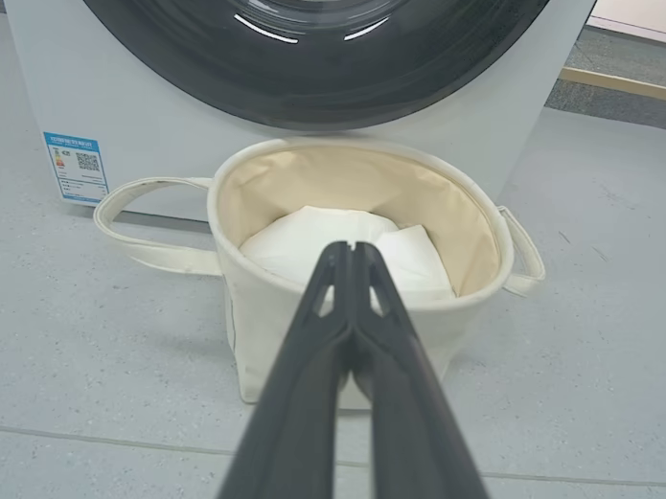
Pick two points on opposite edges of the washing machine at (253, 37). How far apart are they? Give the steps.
Actual size ≈ 60.2 cm
Endpoints: (13, 37), (576, 37)
Apparent size = 576 - 13 = 563 px
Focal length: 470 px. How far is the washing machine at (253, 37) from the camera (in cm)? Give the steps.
Distance from the camera = focal length · actual size / apparent size = 470 · 60.2 / 563 = 50.3 cm
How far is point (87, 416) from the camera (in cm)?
49.1
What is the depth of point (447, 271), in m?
0.577
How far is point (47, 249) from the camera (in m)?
0.647
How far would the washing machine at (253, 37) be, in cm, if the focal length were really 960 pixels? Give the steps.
Distance from the camera = focal length · actual size / apparent size = 960 · 60.2 / 563 = 102.7 cm
